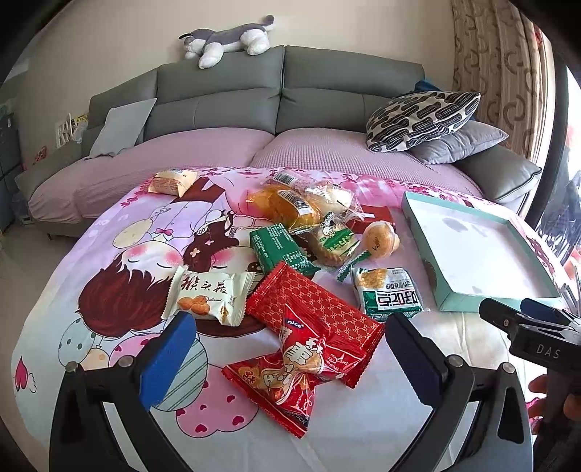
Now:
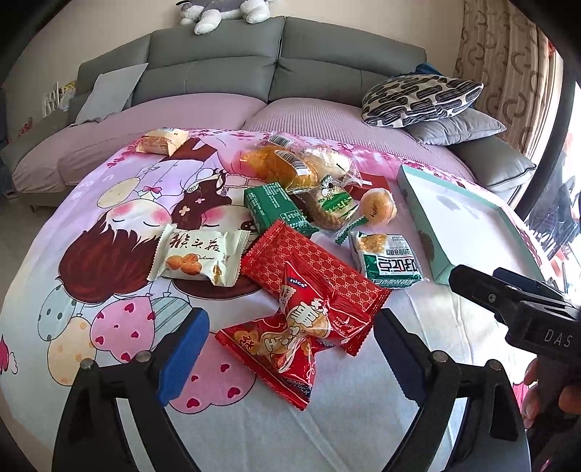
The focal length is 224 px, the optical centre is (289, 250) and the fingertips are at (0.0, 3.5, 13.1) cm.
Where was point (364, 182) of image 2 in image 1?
[366, 215]
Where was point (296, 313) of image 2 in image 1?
[291, 352]
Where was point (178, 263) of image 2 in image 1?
[188, 304]
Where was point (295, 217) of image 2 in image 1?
[297, 258]
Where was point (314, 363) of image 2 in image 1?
[312, 396]
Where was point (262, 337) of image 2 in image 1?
[262, 372]
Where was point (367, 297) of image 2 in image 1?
[365, 333]
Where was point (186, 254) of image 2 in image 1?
[196, 296]
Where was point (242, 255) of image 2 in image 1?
[247, 296]
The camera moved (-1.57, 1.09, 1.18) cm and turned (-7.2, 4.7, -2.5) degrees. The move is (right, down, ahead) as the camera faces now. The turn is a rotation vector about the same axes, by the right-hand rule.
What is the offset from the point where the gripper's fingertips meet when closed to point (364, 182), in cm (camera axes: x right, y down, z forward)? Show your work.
In image 1: (366, 215)
Lens distortion: too large to triangulate
Depth ~ 27.6 cm
Right of the camera ~ 10.0 cm
Down from the camera ~ -9.0 cm
Offset = (right, down, depth) - fingertips = (10.0, -9.0, 27.6) - (0.0, 3.5, 13.1) = (10.0, -12.5, 14.5) cm
Would closing now pinch that exact spot? no
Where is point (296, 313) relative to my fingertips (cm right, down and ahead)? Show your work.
In image 1: (291, 352)
Lens distortion: small
Without the rotation = (291, 352) rotated by (7.2, -4.7, 2.5) degrees = (269, 320)
Parallax in x = 269 - 296 = -27 px
Pixels from centre = 269 - 289 = -20 px
Depth = (focal length * move right - pixels from centre * move ahead) / parallax = (224 * (-1.57) - (-20) * 1.18) / (-27) = (-351.68 - (-23.6)) / (-27) = -328.08 / (-27) = 12.2 cm
Right of the camera = (x - centre x) * depth / focal length = (296 - 289) * 12.2 / 224 = 0.4 cm
Down from the camera = (y - centre y) * depth / focal length = (313 - 250) * 12.2 / 224 = 3.4 cm
Offset = (right, down, depth) - fingertips = (0.4, 3.4, 12.2) - (0.0, 3.5, 13.1) = (0.4, -0.1, -0.9) cm
Would closing now pinch that exact spot? yes
